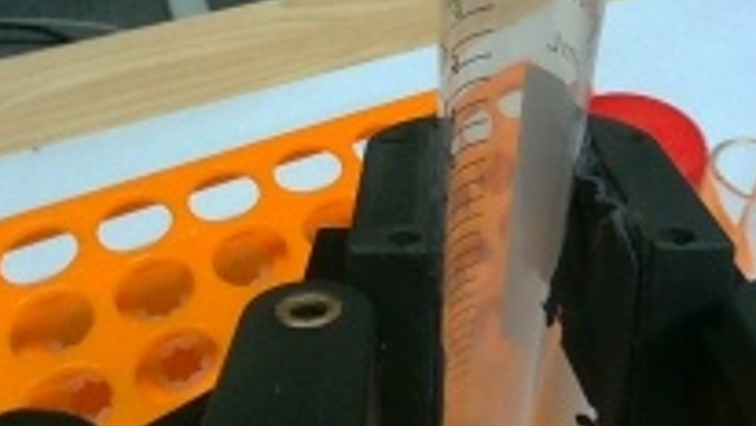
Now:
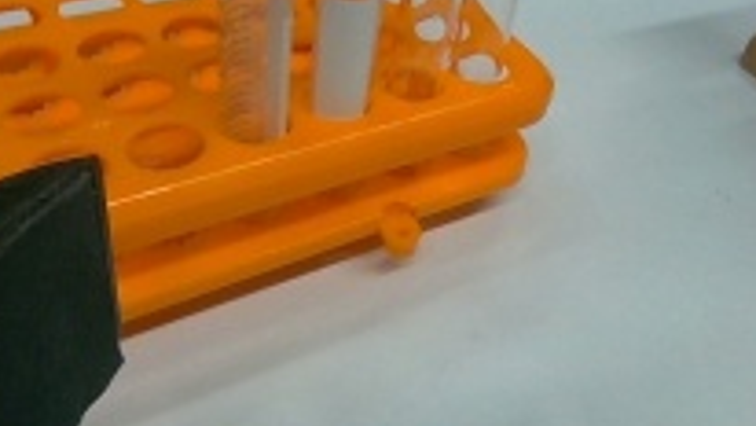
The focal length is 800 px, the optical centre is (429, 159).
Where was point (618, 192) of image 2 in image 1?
out of view
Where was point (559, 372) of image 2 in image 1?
out of view
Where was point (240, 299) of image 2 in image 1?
out of view
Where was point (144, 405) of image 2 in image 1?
out of view
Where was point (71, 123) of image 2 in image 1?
out of view
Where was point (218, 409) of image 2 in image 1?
out of view
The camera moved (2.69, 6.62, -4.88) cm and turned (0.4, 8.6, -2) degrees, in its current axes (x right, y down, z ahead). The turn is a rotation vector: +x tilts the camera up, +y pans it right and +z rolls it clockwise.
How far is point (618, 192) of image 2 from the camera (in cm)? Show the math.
In image 1: out of view, so can't triangulate
Depth by eye ≈ 27.0 cm
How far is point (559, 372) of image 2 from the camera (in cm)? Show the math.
In image 1: out of view, so can't triangulate
Depth by eye ≈ 21.2 cm
